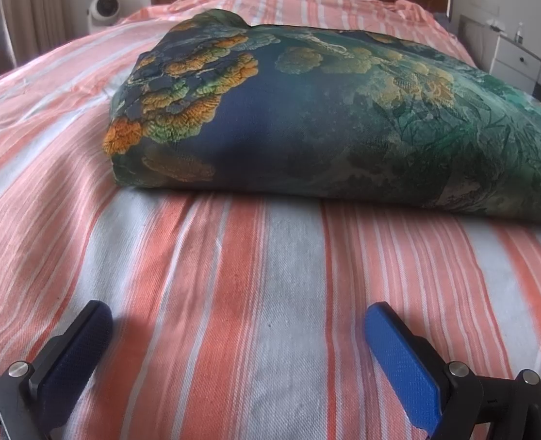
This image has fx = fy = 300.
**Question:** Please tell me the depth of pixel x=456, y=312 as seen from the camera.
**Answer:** 0.110 meters

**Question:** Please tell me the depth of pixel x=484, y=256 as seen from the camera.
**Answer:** 0.137 meters

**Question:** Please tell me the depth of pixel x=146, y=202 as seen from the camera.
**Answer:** 0.142 meters

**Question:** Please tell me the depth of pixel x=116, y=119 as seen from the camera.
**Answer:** 0.125 meters

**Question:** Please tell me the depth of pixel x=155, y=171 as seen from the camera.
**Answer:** 0.131 meters

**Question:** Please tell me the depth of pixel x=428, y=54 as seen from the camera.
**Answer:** 0.247 meters

